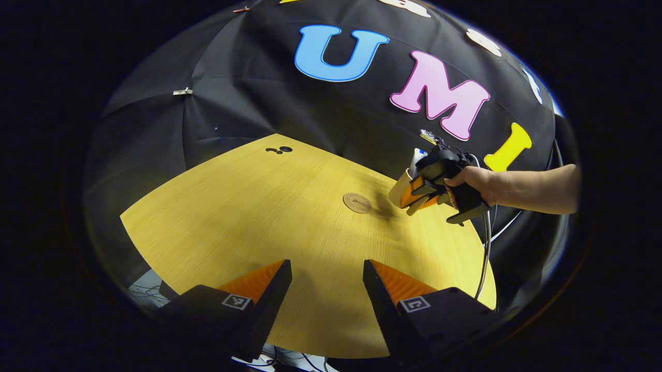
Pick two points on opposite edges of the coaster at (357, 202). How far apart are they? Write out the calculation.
Physical size: about 9.0 cm
Edges: (343, 196), (371, 210)
Size in pixels = sqrt((371 - 343)^2 + (210 - 196)^2) = 31 px
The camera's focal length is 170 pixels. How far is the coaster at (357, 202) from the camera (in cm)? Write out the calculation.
Distance from the camera = focal length * physical size / size in pixels = 170 * 9.0 / 31 = 49.4 cm
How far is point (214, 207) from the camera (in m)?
0.277
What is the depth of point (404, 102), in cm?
46.4
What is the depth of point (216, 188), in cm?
32.2
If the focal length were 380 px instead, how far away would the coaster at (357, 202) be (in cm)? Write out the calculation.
Distance from the camera = focal length * physical size / size in pixels = 380 * 9.0 / 31 = 110.3 cm
